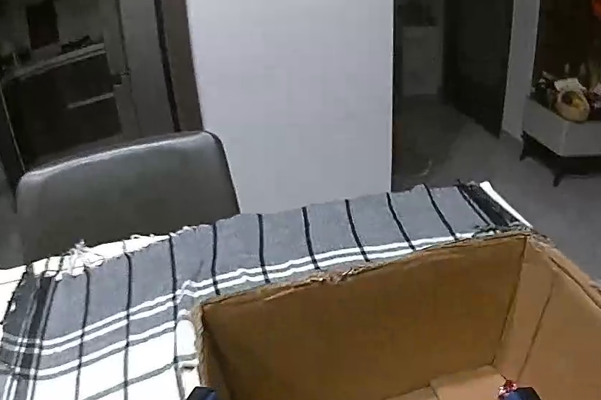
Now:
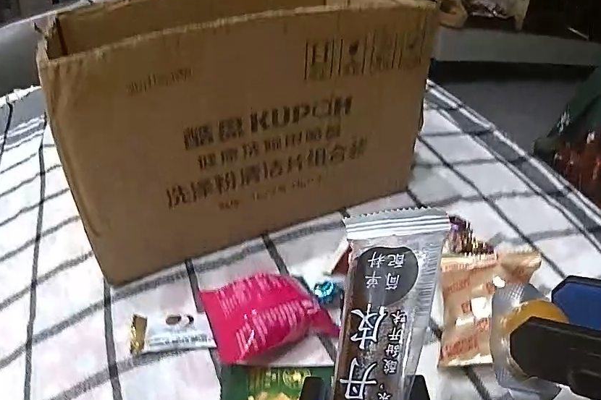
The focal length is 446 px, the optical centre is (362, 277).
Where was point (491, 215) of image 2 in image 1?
out of view
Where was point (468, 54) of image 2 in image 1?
[593, 148]
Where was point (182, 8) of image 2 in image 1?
[361, 293]
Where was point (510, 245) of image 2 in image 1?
out of view
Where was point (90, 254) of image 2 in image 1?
out of view
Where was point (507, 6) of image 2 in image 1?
out of view
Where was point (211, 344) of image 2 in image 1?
out of view
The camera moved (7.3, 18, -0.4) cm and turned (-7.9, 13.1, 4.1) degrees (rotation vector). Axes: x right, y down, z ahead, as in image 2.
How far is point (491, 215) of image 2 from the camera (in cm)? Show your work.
Same point in image 1: out of view, so can't triangulate
Depth by eye ~ 33.9 cm
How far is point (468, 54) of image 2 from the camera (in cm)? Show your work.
Same point in image 1: (593, 148)
Lens distortion: too large to triangulate
Depth by eye ~ 219.7 cm
